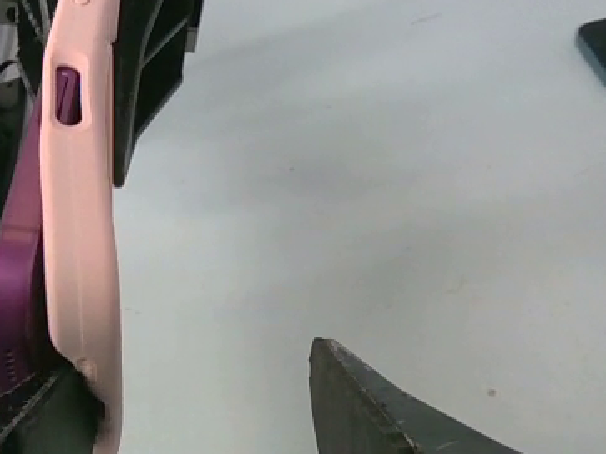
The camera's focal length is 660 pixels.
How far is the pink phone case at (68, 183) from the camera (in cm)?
11.3
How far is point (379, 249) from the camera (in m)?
0.40
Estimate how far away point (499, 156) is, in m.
0.42
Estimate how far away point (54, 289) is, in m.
0.11
